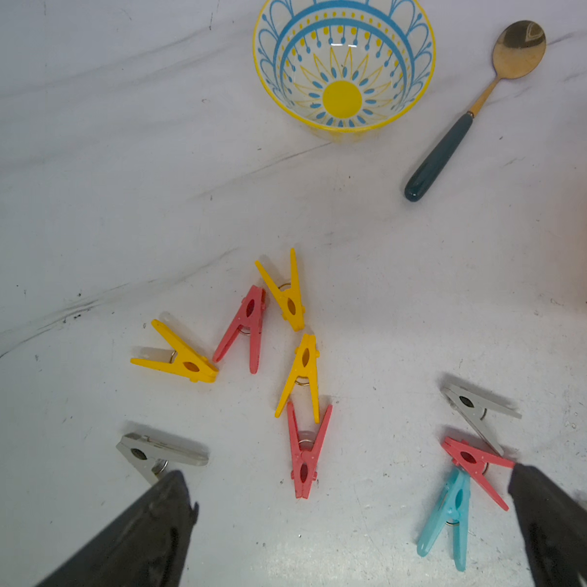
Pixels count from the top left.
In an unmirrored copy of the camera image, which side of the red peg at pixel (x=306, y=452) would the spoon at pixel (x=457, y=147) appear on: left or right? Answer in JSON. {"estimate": "right"}
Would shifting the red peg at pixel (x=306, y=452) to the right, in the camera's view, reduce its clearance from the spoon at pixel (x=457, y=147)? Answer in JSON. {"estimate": "yes"}
